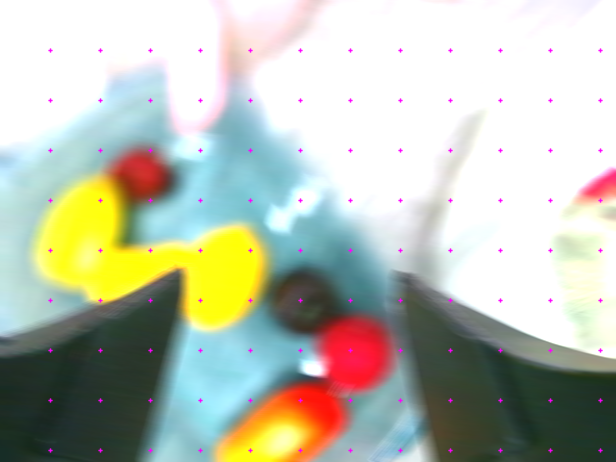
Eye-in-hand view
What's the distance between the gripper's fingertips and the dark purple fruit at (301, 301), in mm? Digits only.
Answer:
171
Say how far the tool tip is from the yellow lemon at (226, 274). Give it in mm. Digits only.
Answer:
169
